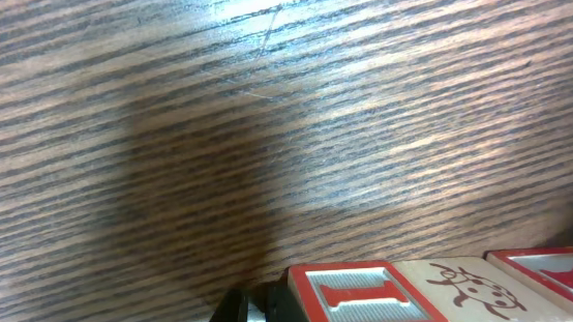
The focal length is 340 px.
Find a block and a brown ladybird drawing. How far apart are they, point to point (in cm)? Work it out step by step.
Block: pixel (371, 316), depth ≈ 7.4 cm
Brown ladybird drawing: pixel (478, 288), depth ≈ 8.3 cm
Offset in the image plane ≈ 3.0 cm
Depth offset = 8.3 - 7.4 = 0.9 cm
Total distance = √(offset in the image plane² + depth offset²) = √(3.0² + 0.9²) = 3.1 cm
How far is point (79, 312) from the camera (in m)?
0.092
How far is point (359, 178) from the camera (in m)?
0.089
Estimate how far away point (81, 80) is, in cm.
7.7
